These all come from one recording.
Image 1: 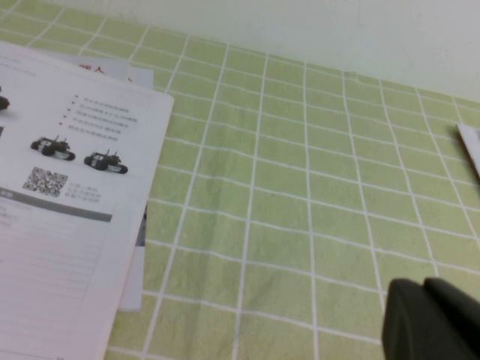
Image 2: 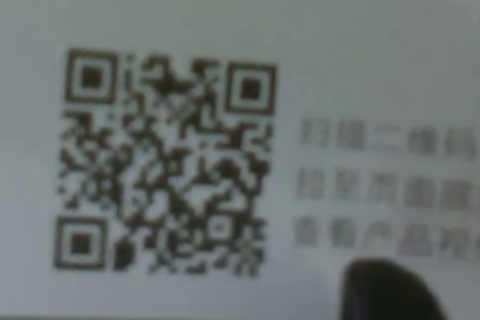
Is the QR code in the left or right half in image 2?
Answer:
Left
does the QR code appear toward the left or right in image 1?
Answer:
Left
